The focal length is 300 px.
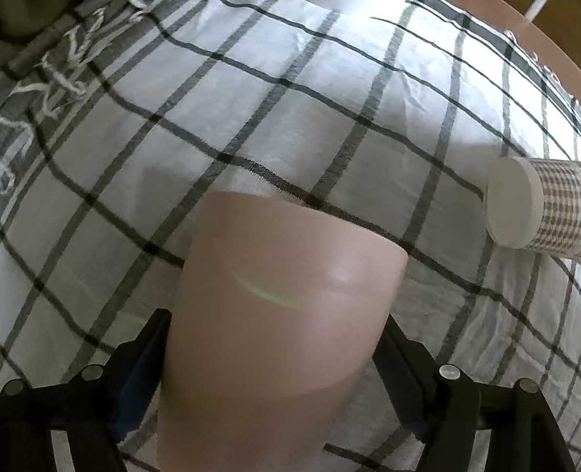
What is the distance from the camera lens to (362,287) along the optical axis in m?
0.080

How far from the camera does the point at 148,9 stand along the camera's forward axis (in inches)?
6.76

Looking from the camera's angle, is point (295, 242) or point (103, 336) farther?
point (103, 336)

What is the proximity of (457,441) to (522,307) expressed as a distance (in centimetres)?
15.3

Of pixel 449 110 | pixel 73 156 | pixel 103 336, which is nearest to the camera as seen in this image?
pixel 103 336

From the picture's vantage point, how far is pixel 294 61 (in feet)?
0.581

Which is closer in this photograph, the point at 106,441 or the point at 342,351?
the point at 106,441

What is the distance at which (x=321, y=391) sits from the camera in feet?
0.252

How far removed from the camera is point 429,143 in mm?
169

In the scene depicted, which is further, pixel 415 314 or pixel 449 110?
pixel 449 110

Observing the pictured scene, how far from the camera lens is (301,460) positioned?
0.263 feet

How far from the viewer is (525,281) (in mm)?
154

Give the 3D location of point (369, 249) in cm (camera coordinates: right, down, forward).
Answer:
(2.2, 0.4, 8.0)

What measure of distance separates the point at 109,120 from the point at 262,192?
11.3 cm

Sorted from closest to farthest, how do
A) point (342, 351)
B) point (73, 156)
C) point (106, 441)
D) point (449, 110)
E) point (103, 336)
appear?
point (106, 441)
point (342, 351)
point (103, 336)
point (73, 156)
point (449, 110)

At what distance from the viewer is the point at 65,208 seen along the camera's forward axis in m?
0.141

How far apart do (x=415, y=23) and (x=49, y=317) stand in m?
0.354

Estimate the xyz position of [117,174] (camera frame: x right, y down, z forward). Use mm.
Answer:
(-98, -35, 149)

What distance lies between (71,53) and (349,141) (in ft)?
0.665

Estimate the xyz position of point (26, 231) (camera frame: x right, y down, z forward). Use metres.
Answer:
(-0.166, -0.002, 0.135)

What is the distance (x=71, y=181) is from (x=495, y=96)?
32.0 cm

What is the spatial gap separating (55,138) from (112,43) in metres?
0.085

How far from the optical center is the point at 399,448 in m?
0.126
